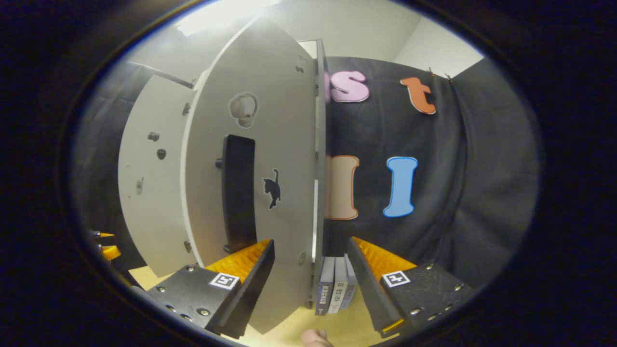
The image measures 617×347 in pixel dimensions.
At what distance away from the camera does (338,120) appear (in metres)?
0.663

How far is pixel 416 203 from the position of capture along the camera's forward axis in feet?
2.074

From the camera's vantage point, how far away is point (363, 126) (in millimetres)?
646

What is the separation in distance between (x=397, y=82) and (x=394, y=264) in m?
0.930

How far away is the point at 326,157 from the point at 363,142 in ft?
1.254

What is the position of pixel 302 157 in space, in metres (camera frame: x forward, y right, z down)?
(0.290, -0.013, -0.043)

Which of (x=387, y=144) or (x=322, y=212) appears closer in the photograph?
(x=322, y=212)

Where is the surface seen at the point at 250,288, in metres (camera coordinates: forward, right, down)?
(0.064, -0.035, 0.075)

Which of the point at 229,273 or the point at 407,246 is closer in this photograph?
the point at 229,273

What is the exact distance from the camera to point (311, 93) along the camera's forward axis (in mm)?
311

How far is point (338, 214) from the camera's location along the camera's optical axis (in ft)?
2.297

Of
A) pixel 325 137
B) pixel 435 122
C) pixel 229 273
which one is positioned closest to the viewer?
pixel 229 273

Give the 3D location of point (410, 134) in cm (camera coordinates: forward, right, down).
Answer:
(60.9, 49.1, -23.8)

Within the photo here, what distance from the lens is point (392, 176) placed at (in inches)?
25.41

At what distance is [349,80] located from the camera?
63.1 cm

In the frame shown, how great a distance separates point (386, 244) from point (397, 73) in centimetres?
108.9

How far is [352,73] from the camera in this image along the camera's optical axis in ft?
2.047

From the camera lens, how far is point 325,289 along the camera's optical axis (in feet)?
1.062

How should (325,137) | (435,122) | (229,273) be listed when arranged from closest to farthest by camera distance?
(229,273)
(325,137)
(435,122)

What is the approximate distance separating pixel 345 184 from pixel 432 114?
66.2cm

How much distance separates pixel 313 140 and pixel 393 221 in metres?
0.626

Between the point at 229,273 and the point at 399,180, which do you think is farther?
the point at 399,180

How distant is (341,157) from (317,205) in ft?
1.286
